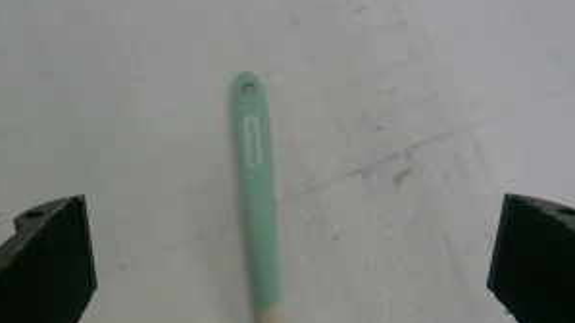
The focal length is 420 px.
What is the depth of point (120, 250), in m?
0.19
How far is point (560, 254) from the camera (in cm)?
7.4
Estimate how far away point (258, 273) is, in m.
0.19
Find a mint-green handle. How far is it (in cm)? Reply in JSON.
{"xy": [252, 131], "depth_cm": 19.6}
